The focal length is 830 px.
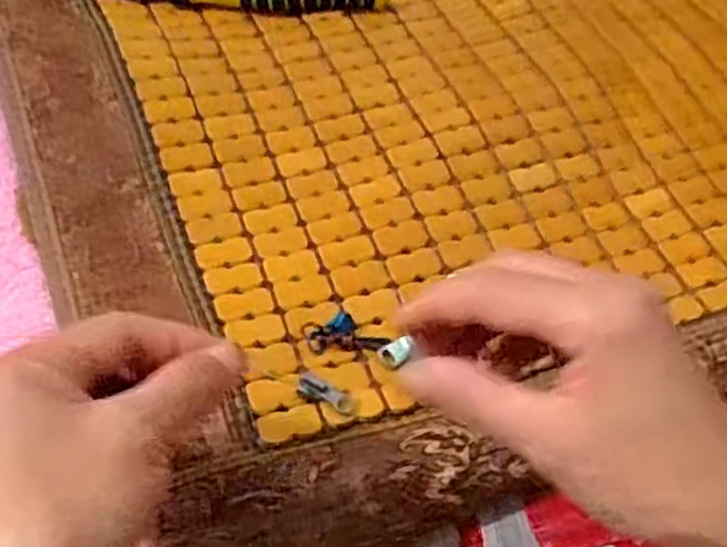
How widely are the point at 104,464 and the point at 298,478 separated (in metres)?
0.126

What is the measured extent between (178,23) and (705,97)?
12.84 inches

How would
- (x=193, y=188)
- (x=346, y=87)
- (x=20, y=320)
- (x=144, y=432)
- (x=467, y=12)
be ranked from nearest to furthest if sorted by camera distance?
1. (x=144, y=432)
2. (x=20, y=320)
3. (x=193, y=188)
4. (x=346, y=87)
5. (x=467, y=12)

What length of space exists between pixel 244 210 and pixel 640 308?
239mm

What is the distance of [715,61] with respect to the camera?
544mm

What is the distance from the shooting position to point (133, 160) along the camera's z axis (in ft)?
1.448

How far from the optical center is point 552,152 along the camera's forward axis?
476 millimetres

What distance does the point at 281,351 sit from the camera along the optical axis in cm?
37.8

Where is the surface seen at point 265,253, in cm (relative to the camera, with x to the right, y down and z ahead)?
(-4.9, -1.0, 41.5)

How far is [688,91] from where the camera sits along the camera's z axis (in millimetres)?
524

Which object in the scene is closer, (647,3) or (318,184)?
(318,184)

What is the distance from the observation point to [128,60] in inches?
18.95

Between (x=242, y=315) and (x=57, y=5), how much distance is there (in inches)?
10.02

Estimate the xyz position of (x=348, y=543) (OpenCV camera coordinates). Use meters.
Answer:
(-0.006, 0.110, 0.330)

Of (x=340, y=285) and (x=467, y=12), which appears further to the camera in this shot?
(x=467, y=12)

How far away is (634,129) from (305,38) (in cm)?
20.5

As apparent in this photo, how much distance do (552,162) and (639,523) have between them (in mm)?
270

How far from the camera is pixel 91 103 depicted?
456 millimetres

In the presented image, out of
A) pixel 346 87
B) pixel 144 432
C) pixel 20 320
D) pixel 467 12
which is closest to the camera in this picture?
pixel 144 432

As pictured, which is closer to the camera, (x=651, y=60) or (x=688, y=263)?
(x=688, y=263)

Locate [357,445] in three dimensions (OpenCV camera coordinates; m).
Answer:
(-0.003, 0.073, 0.349)

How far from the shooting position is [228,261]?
410 mm

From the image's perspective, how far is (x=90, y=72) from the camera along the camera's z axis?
0.468 metres
